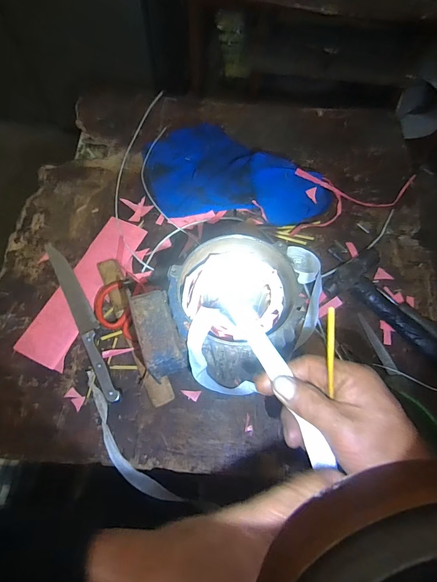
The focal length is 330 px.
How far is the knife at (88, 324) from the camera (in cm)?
51.4
